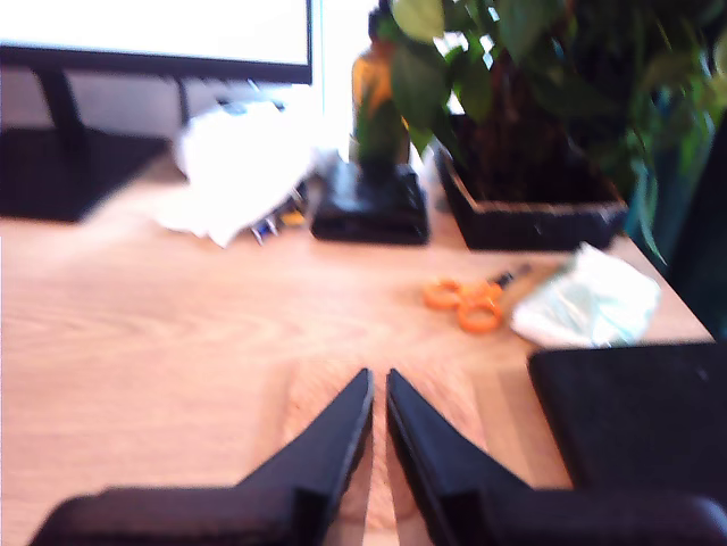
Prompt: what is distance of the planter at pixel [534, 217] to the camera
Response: about 39.4 cm

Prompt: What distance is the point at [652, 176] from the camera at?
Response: about 45.6 cm

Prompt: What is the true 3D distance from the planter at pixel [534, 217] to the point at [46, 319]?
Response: about 34.3 cm

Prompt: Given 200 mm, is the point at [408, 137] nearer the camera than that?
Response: no

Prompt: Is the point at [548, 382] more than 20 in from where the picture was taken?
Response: no

